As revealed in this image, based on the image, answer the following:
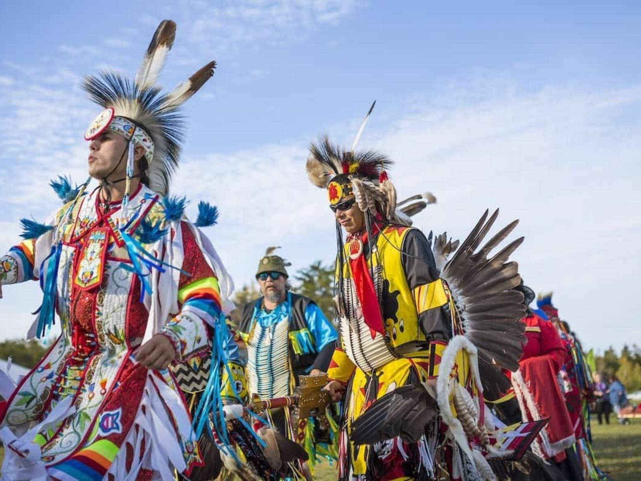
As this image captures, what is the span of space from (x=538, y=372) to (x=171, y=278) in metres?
4.53

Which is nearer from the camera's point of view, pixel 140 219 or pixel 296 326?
pixel 140 219

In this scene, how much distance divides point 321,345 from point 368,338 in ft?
9.61

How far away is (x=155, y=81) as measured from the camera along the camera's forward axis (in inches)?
128

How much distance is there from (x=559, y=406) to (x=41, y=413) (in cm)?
482

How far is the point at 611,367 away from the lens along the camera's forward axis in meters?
44.9

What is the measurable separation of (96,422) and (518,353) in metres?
2.20

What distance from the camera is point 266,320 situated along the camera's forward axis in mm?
6772

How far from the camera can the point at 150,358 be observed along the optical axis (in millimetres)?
2434

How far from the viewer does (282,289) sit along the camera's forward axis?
6998 millimetres

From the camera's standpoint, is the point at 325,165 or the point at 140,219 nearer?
the point at 140,219

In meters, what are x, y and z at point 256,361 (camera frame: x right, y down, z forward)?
(-0.57, 1.08, 6.62)

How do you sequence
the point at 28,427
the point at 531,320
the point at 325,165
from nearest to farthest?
the point at 28,427, the point at 325,165, the point at 531,320

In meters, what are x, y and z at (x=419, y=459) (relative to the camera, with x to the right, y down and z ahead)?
(0.45, 0.99, 3.40)

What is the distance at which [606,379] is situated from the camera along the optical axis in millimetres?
22632

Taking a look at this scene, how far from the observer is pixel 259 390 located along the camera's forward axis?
6.56m

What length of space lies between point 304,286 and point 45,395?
15881 millimetres

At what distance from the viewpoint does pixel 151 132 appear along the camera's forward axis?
3221mm

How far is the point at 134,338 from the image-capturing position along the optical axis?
280 cm

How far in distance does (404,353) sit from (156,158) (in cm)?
149

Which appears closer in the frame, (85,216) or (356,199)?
(85,216)

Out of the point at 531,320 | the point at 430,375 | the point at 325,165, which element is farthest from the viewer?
the point at 531,320

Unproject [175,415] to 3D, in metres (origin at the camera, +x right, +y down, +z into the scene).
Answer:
(-0.53, 0.64, 2.72)
